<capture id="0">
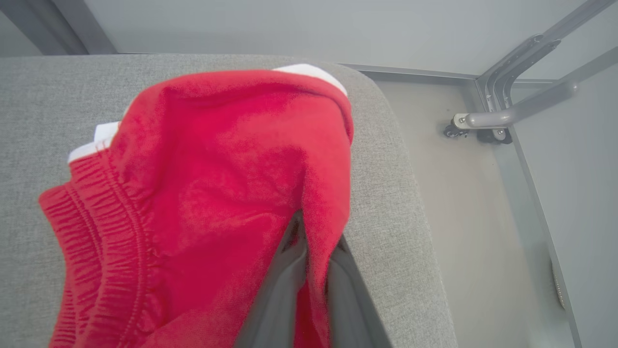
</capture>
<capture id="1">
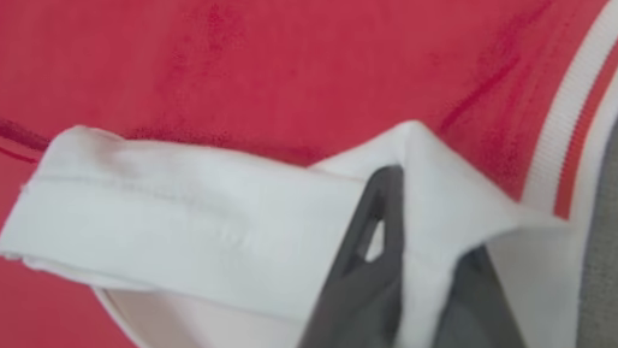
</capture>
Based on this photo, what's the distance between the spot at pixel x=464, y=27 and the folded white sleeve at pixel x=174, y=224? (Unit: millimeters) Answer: 84mm
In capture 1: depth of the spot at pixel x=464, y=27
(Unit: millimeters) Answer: 143mm
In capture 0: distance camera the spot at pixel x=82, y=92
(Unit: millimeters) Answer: 177mm
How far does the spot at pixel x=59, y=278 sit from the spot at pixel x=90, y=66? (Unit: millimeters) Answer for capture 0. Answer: 162mm
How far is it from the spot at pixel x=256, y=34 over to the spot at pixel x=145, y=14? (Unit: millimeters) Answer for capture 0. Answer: 202mm
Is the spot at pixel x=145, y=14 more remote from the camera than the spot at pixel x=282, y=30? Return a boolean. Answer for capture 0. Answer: False
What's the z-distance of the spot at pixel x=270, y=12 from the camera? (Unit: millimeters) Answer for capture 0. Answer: 461mm
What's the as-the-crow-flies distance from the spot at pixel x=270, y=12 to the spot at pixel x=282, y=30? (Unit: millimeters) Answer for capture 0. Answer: 53mm
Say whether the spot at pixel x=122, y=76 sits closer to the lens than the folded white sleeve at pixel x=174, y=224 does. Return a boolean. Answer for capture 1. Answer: False
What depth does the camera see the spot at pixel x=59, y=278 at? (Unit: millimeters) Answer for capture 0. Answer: 134mm
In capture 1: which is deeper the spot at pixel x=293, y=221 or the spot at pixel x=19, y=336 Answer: The spot at pixel x=19, y=336
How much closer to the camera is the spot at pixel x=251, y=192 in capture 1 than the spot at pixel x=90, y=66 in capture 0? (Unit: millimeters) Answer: 44mm
